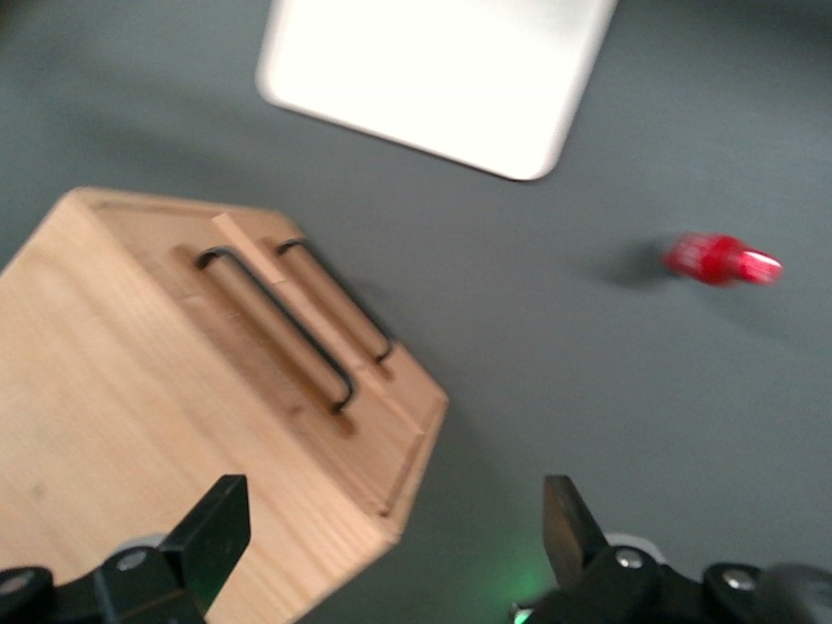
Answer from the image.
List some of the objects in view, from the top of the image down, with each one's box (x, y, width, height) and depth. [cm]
1. white tray: [257, 0, 358, 179]; 59.9 cm
2. wooden box: [0, 188, 447, 435]; 34.3 cm
3. red bottle: [663, 233, 120, 53]; 47.9 cm

